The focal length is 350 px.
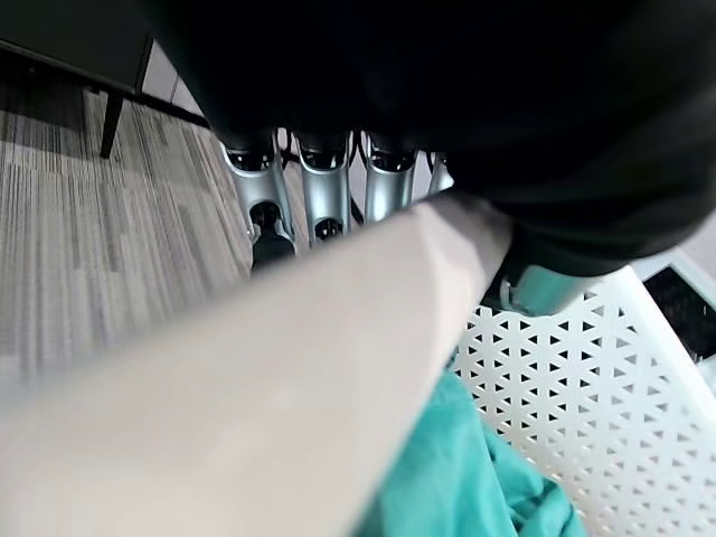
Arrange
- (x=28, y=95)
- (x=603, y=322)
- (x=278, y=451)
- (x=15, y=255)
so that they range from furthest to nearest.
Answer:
1. (x=28, y=95)
2. (x=15, y=255)
3. (x=603, y=322)
4. (x=278, y=451)

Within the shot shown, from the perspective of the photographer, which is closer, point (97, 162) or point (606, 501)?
point (606, 501)

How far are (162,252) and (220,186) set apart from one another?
1.168ft

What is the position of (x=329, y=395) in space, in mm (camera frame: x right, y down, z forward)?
(-5, 15, 48)

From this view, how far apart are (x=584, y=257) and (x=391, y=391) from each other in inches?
2.19

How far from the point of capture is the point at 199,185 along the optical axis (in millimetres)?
1055

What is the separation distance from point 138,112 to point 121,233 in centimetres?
51.9

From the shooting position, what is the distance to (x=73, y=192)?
80.2 centimetres

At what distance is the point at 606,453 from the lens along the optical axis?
22.2 cm

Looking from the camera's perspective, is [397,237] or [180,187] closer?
[397,237]

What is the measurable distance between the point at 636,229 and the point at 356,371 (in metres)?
0.057

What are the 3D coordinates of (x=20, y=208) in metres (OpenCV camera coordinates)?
(-0.710, -0.166, 0.712)

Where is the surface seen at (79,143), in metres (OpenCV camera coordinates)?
(-0.732, -0.373, 0.892)

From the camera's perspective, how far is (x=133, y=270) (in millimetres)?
776

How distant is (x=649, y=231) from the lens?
0.063m

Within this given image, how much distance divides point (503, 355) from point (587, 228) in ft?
0.618

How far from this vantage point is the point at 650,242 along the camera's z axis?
0.066 metres

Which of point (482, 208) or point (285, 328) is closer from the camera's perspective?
point (285, 328)

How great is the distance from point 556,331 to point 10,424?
0.772ft

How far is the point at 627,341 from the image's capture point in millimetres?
193

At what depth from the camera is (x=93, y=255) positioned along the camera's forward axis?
2.438ft

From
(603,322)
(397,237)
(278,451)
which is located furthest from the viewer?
(603,322)

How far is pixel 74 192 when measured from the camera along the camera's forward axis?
80.4cm
